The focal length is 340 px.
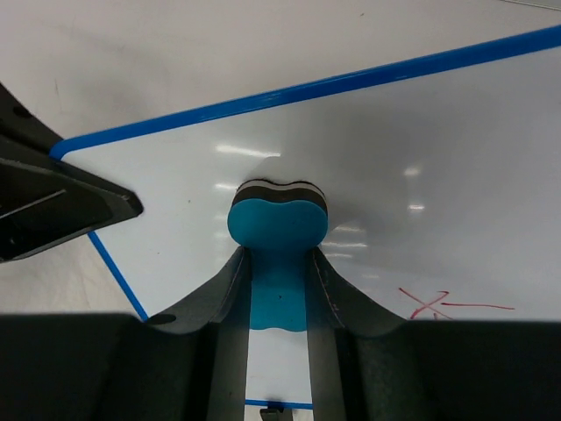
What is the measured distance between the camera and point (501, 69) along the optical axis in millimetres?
108

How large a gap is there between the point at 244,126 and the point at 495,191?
10.2cm

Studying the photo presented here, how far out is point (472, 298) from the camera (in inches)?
6.49

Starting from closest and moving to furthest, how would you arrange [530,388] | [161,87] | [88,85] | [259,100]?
[530,388] < [259,100] < [161,87] < [88,85]

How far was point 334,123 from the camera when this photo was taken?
0.423 ft

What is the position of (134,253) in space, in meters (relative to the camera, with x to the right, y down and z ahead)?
(-0.083, 0.022, 0.193)

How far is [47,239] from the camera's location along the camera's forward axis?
176mm

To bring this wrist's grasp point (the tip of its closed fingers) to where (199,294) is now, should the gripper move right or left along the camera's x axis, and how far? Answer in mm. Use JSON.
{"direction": "left", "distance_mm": 21}

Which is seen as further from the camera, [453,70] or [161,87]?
[161,87]

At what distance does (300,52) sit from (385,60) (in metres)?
0.071

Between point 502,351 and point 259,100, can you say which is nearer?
point 502,351

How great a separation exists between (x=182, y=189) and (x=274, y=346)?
4.72 inches

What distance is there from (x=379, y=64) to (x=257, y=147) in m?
0.178

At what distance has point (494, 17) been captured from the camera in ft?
0.806

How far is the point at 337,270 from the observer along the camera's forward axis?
0.171 m

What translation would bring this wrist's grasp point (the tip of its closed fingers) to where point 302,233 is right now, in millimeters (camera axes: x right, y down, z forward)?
(10, -10, -12)

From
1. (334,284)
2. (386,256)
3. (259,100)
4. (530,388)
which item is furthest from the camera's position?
(386,256)

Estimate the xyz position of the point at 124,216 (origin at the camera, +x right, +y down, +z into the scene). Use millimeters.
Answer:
(-79, 0, 170)

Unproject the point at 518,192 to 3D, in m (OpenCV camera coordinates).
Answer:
(0.091, -0.009, 0.130)

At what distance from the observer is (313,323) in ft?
0.324

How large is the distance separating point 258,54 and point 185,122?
0.620 ft

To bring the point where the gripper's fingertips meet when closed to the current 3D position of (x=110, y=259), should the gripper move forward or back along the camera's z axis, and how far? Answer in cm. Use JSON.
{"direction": "forward", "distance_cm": 4.8}

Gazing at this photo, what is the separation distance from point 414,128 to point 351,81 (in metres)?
0.029

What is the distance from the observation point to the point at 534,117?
11.4 cm

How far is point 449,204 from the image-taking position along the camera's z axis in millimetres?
139

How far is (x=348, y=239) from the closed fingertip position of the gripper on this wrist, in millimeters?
34

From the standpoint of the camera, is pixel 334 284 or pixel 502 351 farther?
pixel 334 284
